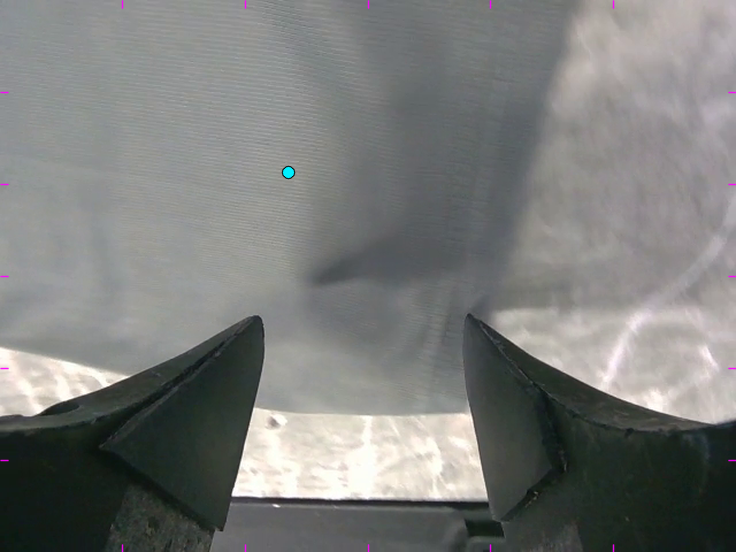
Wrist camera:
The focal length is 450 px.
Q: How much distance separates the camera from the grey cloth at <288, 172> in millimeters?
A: 144 mm
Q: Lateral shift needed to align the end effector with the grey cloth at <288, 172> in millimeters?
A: Left by 23 mm
